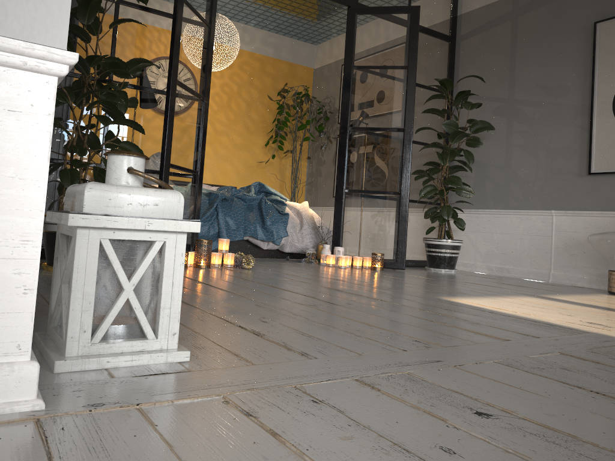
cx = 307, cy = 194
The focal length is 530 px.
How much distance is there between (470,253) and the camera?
513cm

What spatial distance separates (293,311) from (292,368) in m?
0.83

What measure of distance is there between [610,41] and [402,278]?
249 centimetres

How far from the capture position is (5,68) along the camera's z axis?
34.0 inches

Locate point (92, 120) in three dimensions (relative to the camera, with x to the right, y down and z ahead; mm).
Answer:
(-1445, -493, 3577)

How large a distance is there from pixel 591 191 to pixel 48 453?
4.36 m

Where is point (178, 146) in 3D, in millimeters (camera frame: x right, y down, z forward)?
(-869, -319, 3566)

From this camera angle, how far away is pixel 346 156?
4691 mm

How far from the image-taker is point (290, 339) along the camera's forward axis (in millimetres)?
1526

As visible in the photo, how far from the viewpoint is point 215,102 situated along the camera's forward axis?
6.92m

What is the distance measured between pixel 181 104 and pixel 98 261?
257 centimetres

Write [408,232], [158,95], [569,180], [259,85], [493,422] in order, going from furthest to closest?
[259,85] → [408,232] → [569,180] → [158,95] → [493,422]

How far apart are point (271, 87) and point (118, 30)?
3.81 metres

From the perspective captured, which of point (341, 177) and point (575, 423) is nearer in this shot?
point (575, 423)

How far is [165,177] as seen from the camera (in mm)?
3389

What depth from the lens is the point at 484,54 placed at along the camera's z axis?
521cm

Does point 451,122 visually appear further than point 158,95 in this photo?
Yes

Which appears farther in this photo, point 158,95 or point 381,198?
point 381,198

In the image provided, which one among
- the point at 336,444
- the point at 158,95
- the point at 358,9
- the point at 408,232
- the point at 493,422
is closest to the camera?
the point at 336,444

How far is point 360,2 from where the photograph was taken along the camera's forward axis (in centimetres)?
486

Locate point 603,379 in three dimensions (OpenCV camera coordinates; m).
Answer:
(0.73, 0.46, 1.32)

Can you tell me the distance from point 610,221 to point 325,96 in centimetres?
429

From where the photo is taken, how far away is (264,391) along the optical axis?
1040mm
